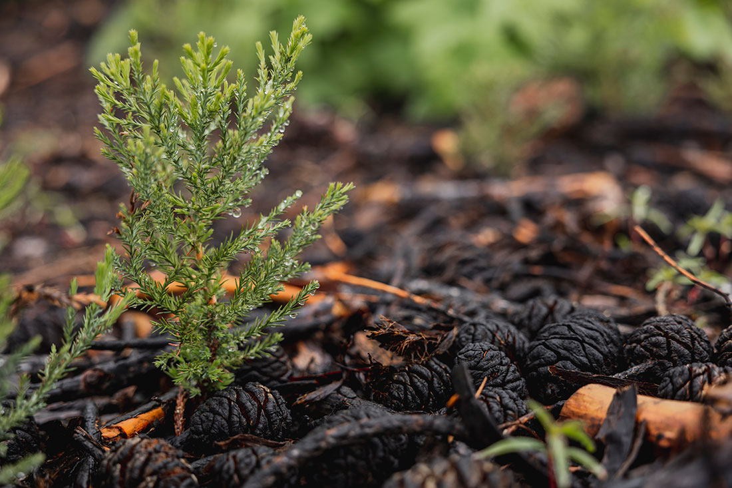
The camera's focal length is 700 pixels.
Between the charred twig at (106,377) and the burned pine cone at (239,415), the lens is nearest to the burned pine cone.
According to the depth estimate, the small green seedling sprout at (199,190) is 12.8 inches from the camera.
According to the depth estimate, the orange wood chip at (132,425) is 14.0 inches from the camera.
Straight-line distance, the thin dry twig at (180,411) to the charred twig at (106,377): 2.9 inches.
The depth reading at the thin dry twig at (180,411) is 14.0 inches.
